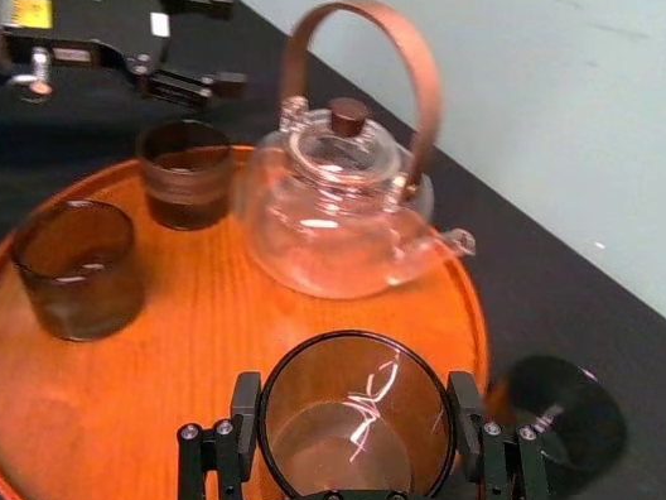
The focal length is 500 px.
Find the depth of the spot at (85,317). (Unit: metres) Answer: 0.290m
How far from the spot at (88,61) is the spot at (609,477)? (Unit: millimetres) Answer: 423mm
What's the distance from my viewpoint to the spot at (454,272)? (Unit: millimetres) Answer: 385mm
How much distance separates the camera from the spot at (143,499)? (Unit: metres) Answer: 0.249m
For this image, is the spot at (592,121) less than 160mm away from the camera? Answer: no
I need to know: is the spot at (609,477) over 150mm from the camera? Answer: yes
